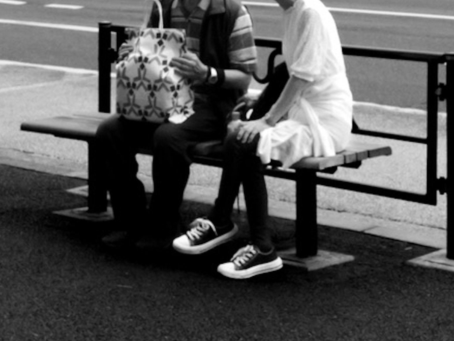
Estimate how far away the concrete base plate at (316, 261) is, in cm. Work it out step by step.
Endpoints: (280, 255), (354, 259)
Actual size ≈ 33.2 cm
Apparent size = sqrt((354 - 280)^2 + (259 - 255)^2) = 74 px
Focal length ≈ 1520 px
Depth = focal length * actual size / apparent size = 1520 * 33.2 / 74 = 681.9 cm
